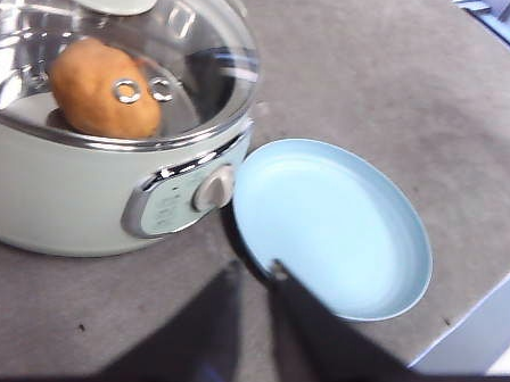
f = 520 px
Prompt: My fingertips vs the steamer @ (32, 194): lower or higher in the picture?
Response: lower

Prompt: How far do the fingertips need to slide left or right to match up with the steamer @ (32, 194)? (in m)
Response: left 0.134 m

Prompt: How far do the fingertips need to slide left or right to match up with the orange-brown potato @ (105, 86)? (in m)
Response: left 0.105 m

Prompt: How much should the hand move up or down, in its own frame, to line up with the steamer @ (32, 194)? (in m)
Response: down 0.050 m

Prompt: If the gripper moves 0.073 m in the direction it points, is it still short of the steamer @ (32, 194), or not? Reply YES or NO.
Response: YES

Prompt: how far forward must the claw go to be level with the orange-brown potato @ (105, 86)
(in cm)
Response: 24.5 cm

